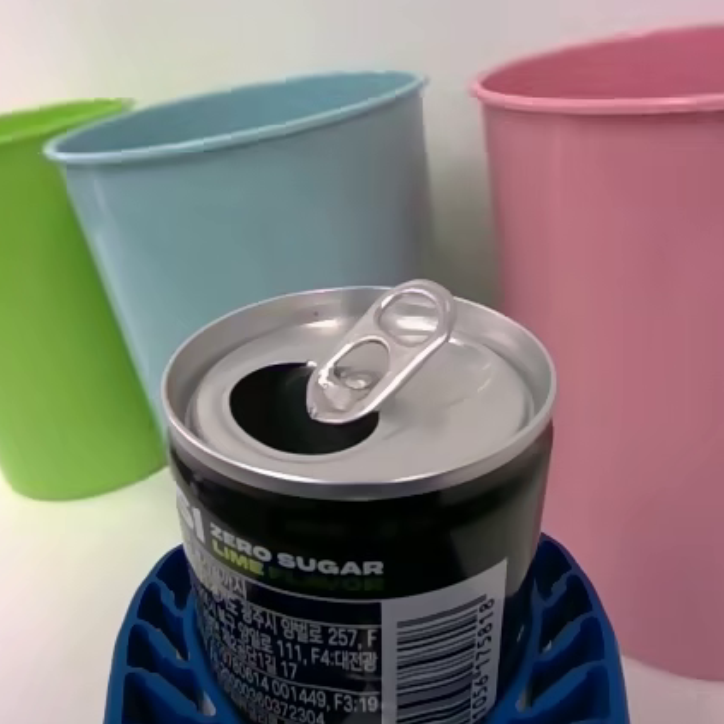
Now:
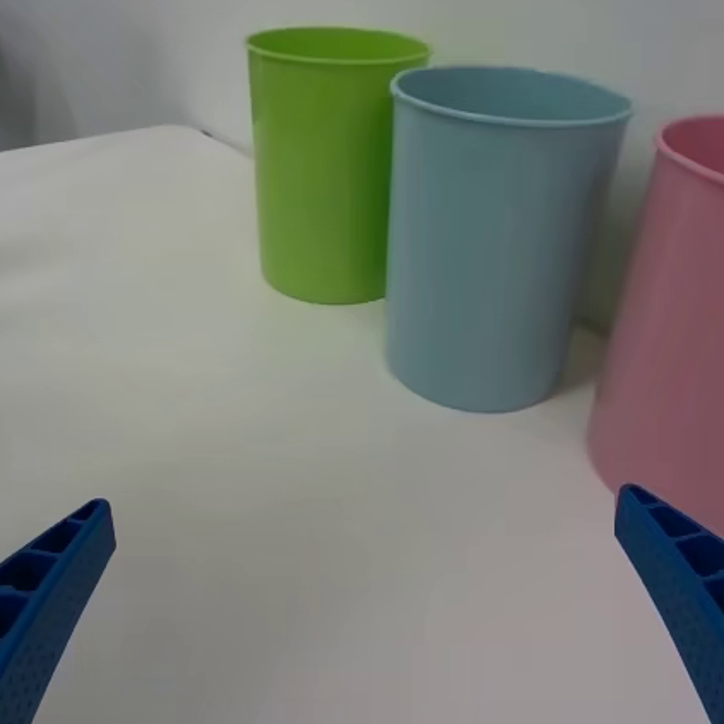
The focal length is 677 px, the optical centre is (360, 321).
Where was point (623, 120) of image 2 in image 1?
[412, 93]
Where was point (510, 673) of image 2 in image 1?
out of view
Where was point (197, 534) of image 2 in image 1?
out of view
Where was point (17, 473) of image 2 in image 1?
out of view
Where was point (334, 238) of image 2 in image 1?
[77, 400]
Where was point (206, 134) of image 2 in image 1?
out of view
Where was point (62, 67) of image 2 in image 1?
out of view
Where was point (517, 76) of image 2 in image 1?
[249, 97]
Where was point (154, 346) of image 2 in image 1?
out of view
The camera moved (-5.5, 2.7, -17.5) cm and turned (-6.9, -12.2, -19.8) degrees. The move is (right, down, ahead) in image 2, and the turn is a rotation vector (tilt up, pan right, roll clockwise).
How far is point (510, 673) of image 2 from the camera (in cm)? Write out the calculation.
Match in image 1: out of view, so can't triangulate
Estimated depth ~ 33.4 cm
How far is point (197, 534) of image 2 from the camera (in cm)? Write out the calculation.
Match in image 1: out of view, so can't triangulate
Estimated depth ~ 40.0 cm
